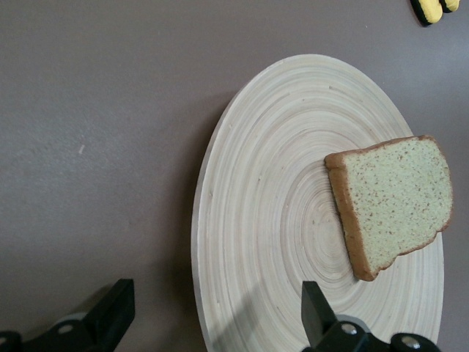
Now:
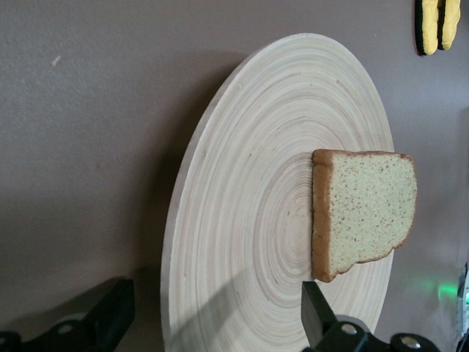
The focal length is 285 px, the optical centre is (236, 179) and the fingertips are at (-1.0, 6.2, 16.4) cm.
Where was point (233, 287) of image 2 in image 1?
[272, 303]
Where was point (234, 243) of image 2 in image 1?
[263, 263]
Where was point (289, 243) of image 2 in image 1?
[321, 250]
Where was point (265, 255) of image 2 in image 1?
[299, 267]
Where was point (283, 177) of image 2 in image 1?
[299, 189]
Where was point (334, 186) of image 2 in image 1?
[353, 186]
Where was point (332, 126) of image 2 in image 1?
[337, 129]
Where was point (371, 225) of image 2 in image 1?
[405, 214]
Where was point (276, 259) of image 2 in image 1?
[311, 269]
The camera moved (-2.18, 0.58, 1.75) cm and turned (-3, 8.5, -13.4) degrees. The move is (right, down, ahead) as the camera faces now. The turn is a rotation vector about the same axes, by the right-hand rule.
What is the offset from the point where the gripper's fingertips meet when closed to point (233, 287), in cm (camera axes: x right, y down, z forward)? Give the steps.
Match in image 1: (272, 303)
Lens distortion: small
Without the rotation = (272, 303) rotated by (3, -8.5, 13.4) degrees = (202, 286)
Parallax in x = 202 - 233 = -31 px
Pixels from centre = 202 - 236 = -34 px
Depth = (focal length * move right - pixels from centre * move ahead) / parallax = (285 * (-2.18) - (-34) * 1.75) / (-31) = (-621.3 - (-59.5)) / (-31) = -561.8 / (-31) = 18.1 cm
Right of the camera = (x - centre x) * depth / focal length = (233 - 236) * 18.1 / 285 = -0.2 cm
Down from the camera = (y - centre y) * depth / focal length = (287 - 179) * 18.1 / 285 = 6.9 cm
Offset = (right, down, depth) - fingertips = (-0.2, 6.9, 18.1) - (-1.0, 6.2, 16.4) = (0.8, 0.7, 1.7) cm
Would the fingertips close on that exact spot? no
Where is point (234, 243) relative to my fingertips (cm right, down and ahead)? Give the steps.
Match in image 1: (263, 263)
Lens distortion: small
Without the rotation = (263, 263) rotated by (3, -8.5, 13.4) degrees = (203, 246)
Parallax in x = 203 - 234 = -31 px
Pixels from centre = 203 - 236 = -33 px
Depth = (focal length * move right - pixels from centre * move ahead) / parallax = (285 * (-2.18) - (-33) * 1.75) / (-31) = (-621.3 - (-57.75)) / (-31) = -563.55 / (-31) = 18.2 cm
Right of the camera = (x - centre x) * depth / focal length = (234 - 236) * 18.2 / 285 = -0.1 cm
Down from the camera = (y - centre y) * depth / focal length = (243 - 179) * 18.2 / 285 = 4.1 cm
Offset = (right, down, depth) - fingertips = (-0.1, 4.1, 18.2) - (-1.0, 6.2, 16.4) = (0.9, -2.1, 1.8) cm
Would the fingertips close on that exact spot? no
